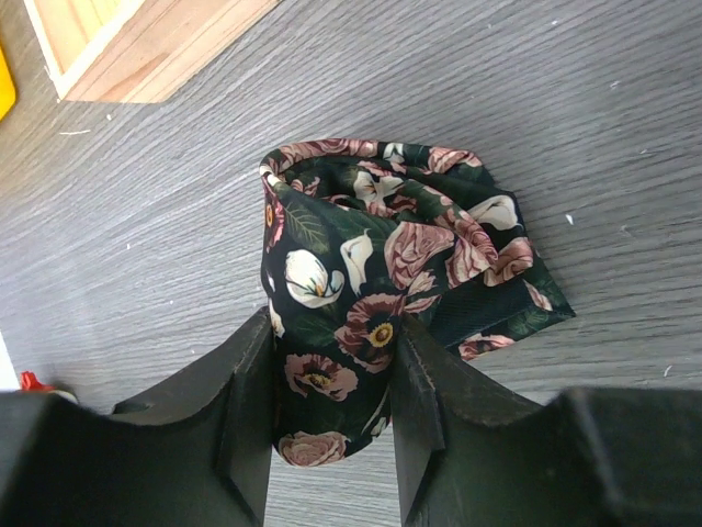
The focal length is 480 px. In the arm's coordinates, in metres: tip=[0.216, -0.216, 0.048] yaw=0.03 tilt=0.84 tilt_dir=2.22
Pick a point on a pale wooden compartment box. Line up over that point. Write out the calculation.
Pale wooden compartment box: at (125, 46)
Spot straight below the gripper: (387, 295)
Gap right in the picture ≈ -0.086 m
Gap up in the picture ≈ 0.092 m
Picture right, in the arm's axes = (cos(yaw), sin(yaw)) = (cos(0.03), sin(0.03)) = (1.000, 0.030)
Picture up, in the arm's axes = (-sin(yaw), cos(yaw)) = (-0.030, 1.000)
Move = gap right × picture right + gap up × picture up = -0.086 × (1.000, 0.030) + 0.092 × (-0.030, 1.000) = (-0.089, 0.089) m
Goal = tip + move = (0.216, -0.216) + (-0.089, 0.089) = (0.127, -0.127) m
Length of the move = √((-0.089)² + 0.089²) = 0.126 m
Lined up before the move (within 0.02 m)? 0.126 ≥ 0.02, so no
